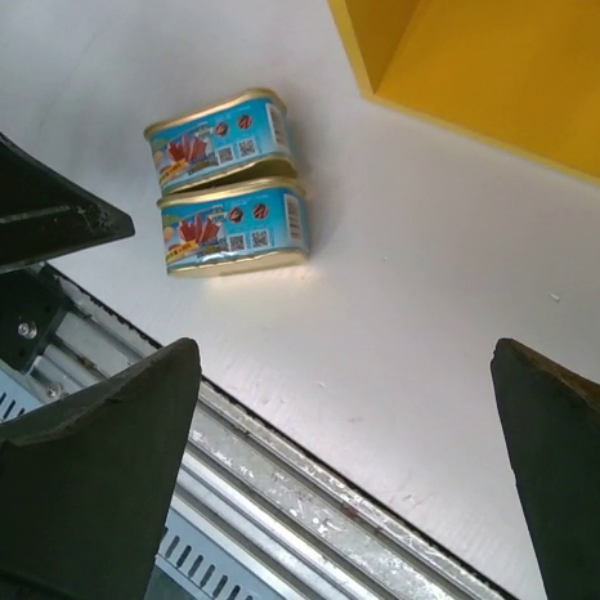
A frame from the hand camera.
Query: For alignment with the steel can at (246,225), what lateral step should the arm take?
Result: Left 0.06 metres.
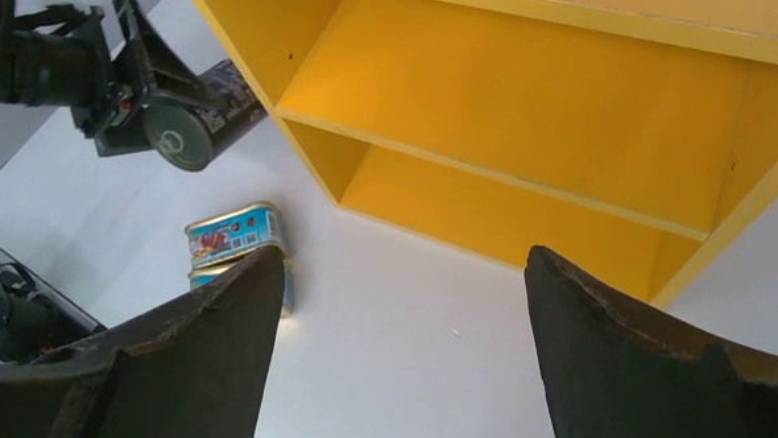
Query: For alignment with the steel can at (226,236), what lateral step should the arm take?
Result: Left 0.19 metres.
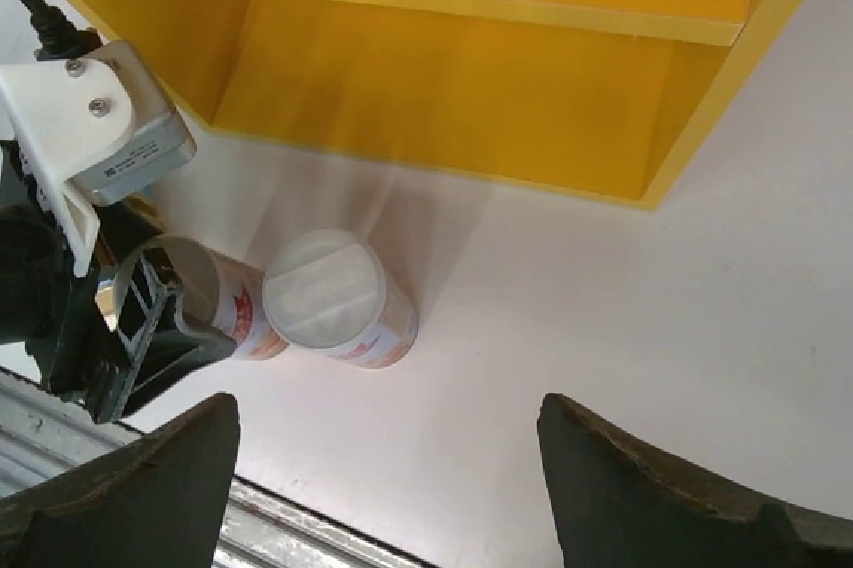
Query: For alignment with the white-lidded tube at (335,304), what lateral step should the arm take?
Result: Left 0.03 metres.
